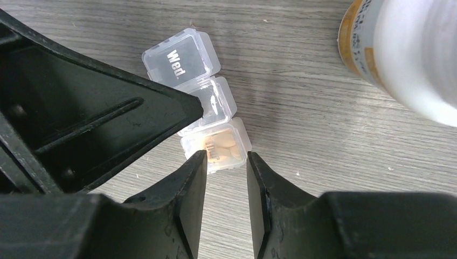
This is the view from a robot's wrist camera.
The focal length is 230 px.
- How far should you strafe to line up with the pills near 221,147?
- 0.2 cm left
